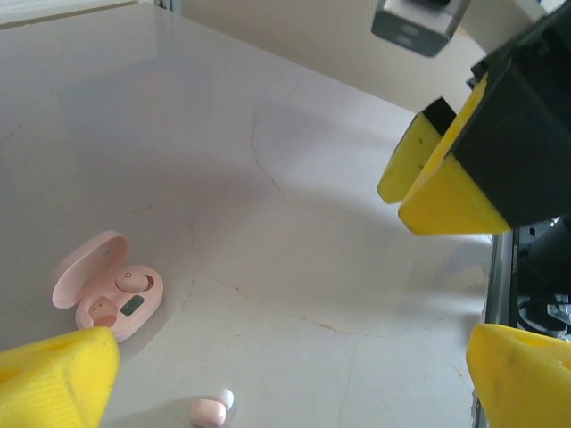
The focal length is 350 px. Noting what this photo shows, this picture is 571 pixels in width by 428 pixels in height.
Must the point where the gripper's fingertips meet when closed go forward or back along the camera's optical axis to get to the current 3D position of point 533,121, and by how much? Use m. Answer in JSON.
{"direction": "forward", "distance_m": 0.021}

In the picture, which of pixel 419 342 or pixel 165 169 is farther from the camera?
pixel 165 169

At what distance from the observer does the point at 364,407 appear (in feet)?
0.766

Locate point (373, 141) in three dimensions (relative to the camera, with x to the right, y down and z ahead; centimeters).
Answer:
(12.0, -9.9, 48.1)

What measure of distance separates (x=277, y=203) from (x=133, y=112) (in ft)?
0.708

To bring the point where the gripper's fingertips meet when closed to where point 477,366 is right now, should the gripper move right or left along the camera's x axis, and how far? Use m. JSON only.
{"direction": "right", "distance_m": 0.048}

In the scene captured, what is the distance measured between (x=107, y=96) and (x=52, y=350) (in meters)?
0.429

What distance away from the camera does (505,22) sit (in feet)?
0.537

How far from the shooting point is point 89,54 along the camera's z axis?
19.47 inches

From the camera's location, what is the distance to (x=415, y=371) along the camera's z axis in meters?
0.258

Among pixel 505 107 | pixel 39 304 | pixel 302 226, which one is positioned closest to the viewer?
pixel 505 107

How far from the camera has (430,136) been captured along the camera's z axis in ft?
0.777

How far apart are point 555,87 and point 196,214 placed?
0.901 ft

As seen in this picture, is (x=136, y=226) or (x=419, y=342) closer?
(x=419, y=342)

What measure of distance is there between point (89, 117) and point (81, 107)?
0.87 inches

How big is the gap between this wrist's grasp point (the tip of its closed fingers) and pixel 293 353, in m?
0.169

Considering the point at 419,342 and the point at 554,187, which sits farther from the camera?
the point at 419,342

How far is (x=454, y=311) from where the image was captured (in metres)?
0.305

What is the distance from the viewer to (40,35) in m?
0.505

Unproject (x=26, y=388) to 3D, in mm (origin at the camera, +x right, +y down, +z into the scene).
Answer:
(-48, 32, 64)

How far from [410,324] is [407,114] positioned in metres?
0.384

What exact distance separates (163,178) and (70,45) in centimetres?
32.0

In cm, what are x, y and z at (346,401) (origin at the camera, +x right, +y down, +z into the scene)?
(4.1, 12.6, 23.4)

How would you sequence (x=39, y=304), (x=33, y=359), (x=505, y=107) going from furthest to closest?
(x=39, y=304), (x=505, y=107), (x=33, y=359)

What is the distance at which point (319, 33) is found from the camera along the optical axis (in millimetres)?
637

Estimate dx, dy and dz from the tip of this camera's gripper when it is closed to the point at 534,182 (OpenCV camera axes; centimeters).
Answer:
(8.4, -4.6, 2.5)

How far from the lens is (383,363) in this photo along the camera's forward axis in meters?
0.258
